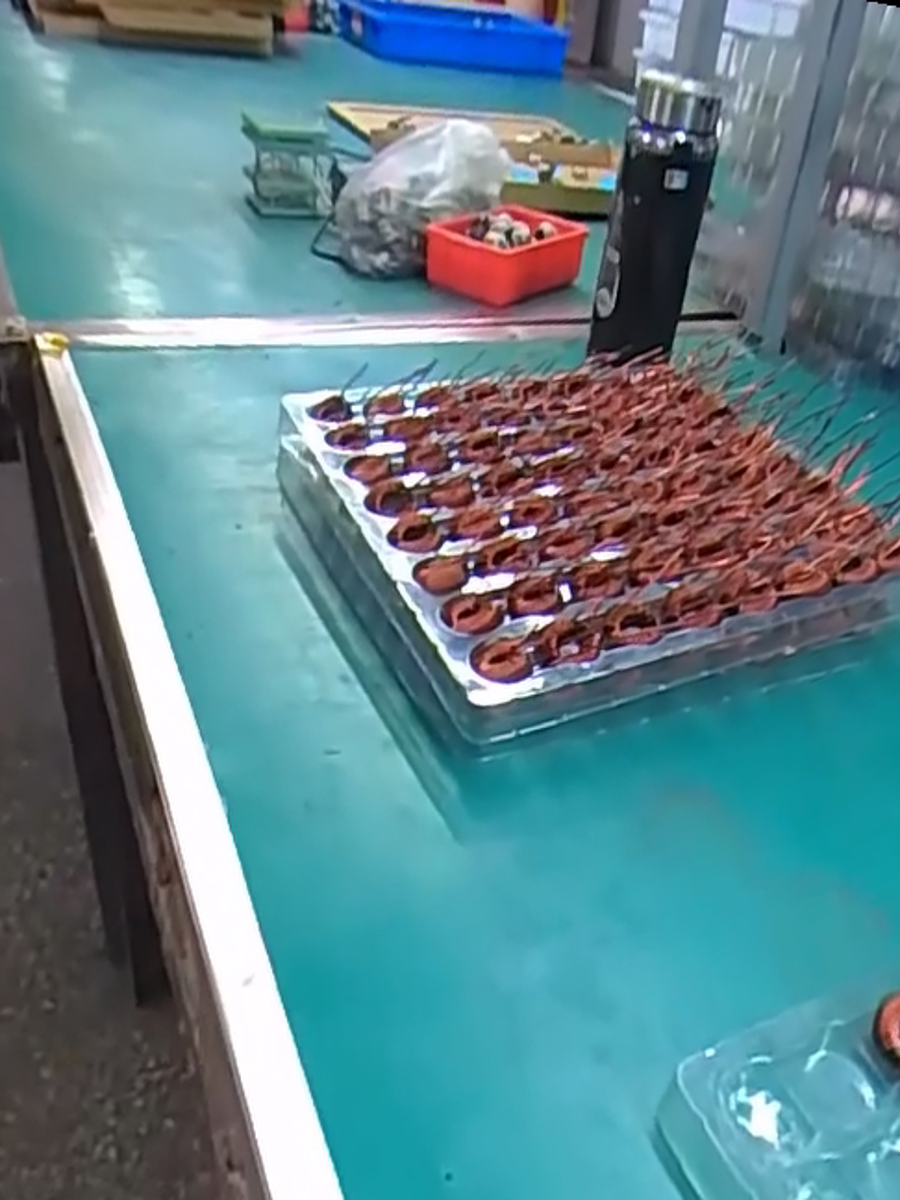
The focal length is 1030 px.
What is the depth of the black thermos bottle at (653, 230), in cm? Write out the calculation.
Edges: (683, 75), (626, 358)
Actual size ≈ 24.7 cm
Apparent size = √((683 - 626)² + (358 - 75)²) = 289 px
Depth = focal length · actual size / apparent size = 1030 · 24.7 / 289 = 88.0 cm
